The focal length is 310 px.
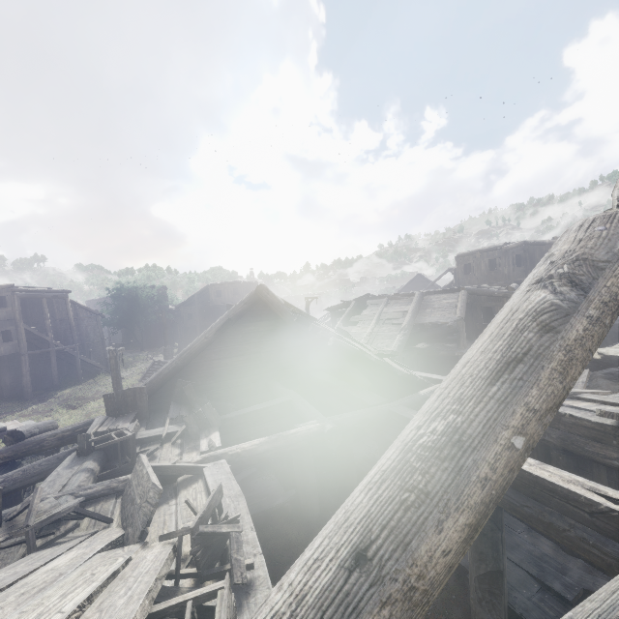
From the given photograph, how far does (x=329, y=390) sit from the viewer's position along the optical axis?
9539 millimetres

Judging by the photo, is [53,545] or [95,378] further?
[95,378]

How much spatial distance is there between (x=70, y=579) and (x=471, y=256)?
1171 inches

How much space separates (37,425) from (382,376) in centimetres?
1073

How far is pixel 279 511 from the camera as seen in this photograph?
8977 millimetres

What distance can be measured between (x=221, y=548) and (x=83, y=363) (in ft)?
127

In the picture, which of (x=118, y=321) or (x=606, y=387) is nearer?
(x=606, y=387)

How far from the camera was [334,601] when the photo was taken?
3.53 feet

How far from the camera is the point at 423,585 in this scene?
3.60 ft

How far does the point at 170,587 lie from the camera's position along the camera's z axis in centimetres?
276

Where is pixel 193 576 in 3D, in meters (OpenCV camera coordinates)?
(-1.10, 2.54, 2.94)

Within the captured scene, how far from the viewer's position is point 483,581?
17.2 ft

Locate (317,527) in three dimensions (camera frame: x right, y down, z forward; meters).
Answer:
(0.21, 5.57, 7.90)

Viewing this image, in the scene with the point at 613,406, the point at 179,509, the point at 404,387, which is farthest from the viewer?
the point at 404,387

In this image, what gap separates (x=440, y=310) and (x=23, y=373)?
33.1 metres

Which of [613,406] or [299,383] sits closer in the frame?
[613,406]

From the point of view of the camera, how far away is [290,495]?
9008 mm

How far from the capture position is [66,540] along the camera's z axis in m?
3.64

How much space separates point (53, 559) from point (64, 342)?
122 feet

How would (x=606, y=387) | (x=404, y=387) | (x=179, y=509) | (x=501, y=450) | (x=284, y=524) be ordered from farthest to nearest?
1. (x=606, y=387)
2. (x=404, y=387)
3. (x=284, y=524)
4. (x=179, y=509)
5. (x=501, y=450)

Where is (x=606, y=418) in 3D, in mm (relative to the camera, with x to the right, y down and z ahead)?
(5364, 1962, 5582)

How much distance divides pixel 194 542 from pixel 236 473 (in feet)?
26.6

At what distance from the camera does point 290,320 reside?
9508 millimetres
